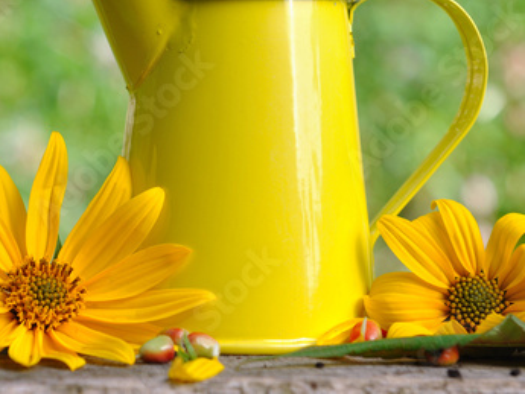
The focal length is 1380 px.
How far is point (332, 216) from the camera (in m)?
0.370
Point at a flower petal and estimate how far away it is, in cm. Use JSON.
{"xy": [148, 306], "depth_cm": 35.5}
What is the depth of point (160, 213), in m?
0.368
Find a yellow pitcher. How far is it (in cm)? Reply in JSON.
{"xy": [259, 143], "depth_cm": 36.3}
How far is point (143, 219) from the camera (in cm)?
36.1
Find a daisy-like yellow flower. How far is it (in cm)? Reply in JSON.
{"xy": [40, 282], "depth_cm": 35.1}
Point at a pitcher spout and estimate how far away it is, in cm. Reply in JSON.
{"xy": [134, 22], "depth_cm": 36.9}
